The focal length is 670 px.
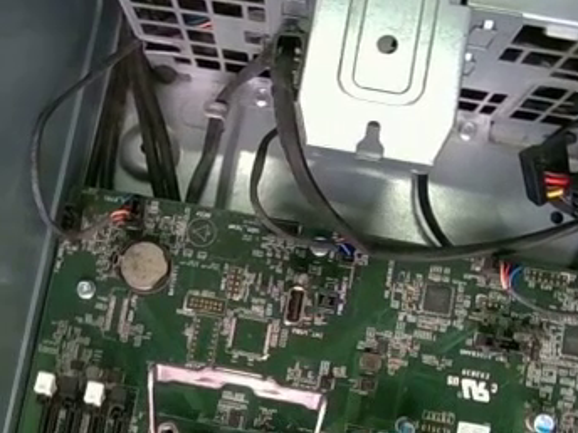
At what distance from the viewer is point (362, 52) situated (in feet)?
0.69

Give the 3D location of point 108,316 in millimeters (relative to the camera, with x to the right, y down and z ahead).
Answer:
(-76, 42, 274)

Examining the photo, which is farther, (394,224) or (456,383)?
(394,224)

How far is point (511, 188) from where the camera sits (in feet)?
0.98

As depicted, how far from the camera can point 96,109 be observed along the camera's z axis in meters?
0.30

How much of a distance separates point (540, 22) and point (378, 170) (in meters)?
0.10

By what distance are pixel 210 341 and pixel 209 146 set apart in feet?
0.29

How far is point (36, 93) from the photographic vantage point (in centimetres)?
24.2

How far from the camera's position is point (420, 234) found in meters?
0.29

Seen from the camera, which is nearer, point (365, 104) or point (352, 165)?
point (365, 104)

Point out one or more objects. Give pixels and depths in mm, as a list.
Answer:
- cpu cover [239, 393]: 269 mm

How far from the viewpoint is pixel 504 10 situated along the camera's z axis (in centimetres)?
21.6

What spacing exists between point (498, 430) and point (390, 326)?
0.06 meters

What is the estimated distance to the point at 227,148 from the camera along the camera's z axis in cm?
30.3

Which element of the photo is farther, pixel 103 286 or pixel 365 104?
pixel 103 286

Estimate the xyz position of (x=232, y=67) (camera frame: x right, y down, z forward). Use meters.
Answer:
(-0.025, -0.064, 0.293)

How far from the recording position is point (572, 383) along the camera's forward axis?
0.27 metres

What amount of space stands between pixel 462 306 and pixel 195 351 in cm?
11.2
